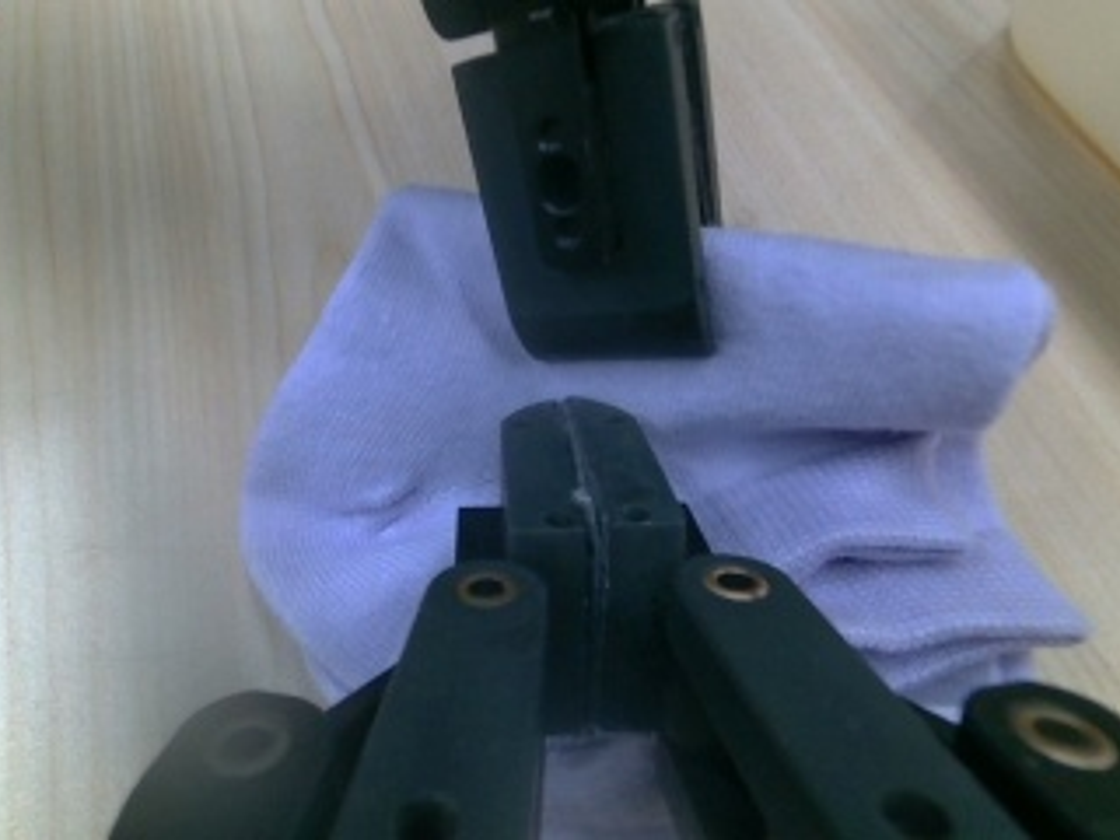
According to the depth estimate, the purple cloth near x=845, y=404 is 3.7 inches from the camera.
